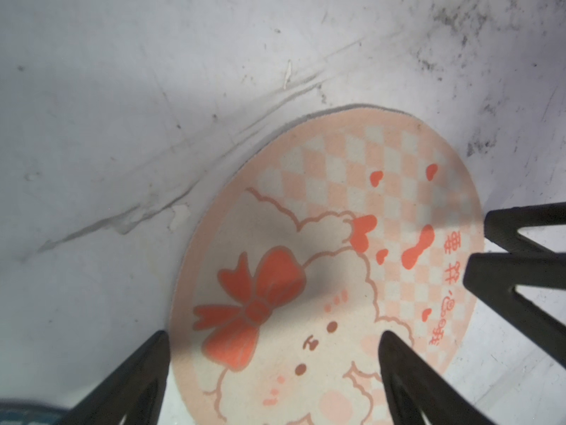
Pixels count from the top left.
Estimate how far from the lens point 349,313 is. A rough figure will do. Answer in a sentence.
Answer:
The depth at point 349,313 is 5 inches.
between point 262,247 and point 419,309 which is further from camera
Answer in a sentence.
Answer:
Given point 262,247 and point 419,309, the farther one from the lens is point 419,309.
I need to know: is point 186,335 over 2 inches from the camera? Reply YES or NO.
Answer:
YES
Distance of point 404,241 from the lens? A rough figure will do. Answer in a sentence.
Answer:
From the viewpoint of this photo, point 404,241 is 5 inches away.
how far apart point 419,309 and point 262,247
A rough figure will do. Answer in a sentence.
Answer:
As the crow flies, point 419,309 to point 262,247 is 4 inches.
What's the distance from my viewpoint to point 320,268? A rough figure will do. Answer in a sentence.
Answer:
From where the picture was taken, point 320,268 is about 4 inches away.
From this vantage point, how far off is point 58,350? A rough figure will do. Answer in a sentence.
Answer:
Point 58,350 appears at a camera distance of 3 inches.
